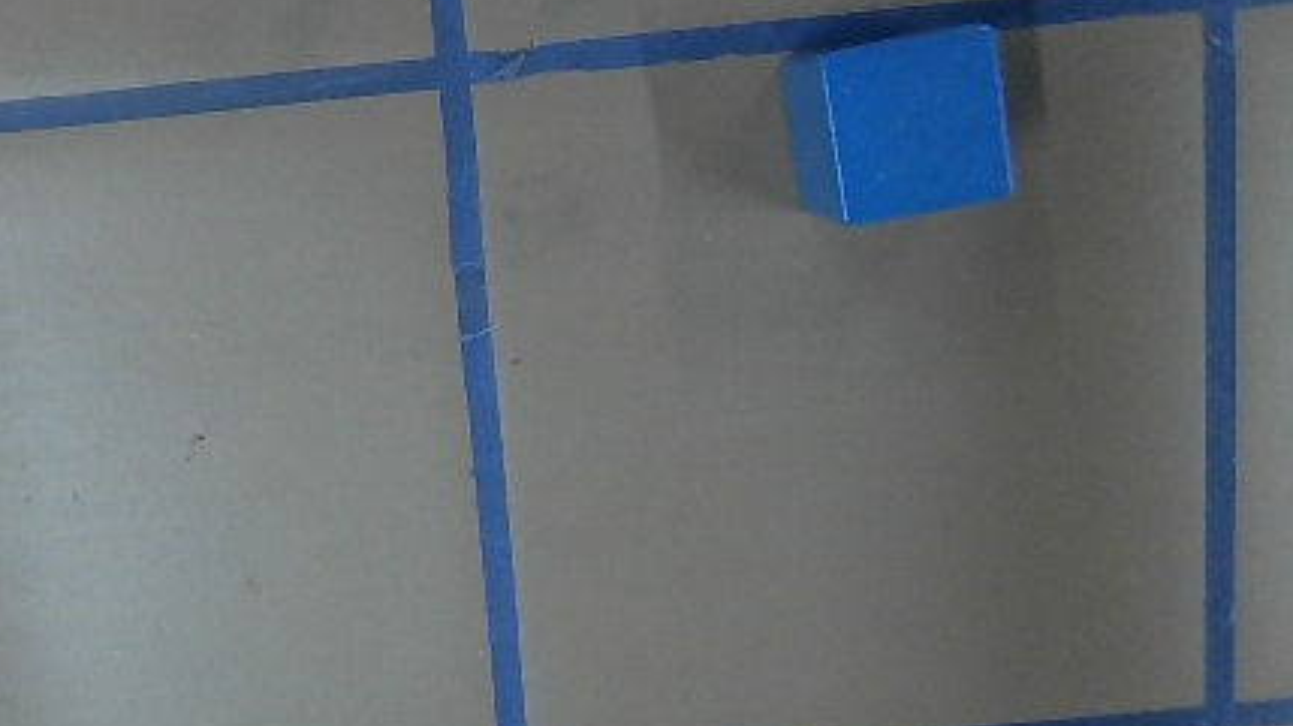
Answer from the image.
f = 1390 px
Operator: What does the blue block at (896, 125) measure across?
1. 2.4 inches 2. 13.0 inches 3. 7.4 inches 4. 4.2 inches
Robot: 1
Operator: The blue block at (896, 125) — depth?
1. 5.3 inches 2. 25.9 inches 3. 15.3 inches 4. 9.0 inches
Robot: 3
